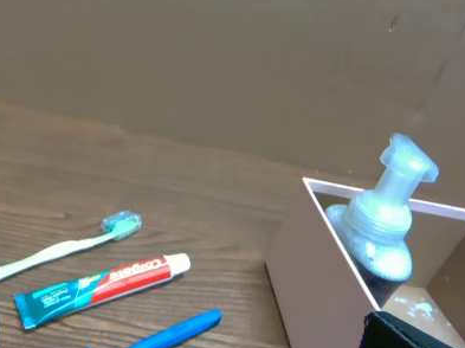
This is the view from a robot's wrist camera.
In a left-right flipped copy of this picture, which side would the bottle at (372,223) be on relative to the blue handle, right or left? left
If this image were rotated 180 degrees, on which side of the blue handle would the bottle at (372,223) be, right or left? left
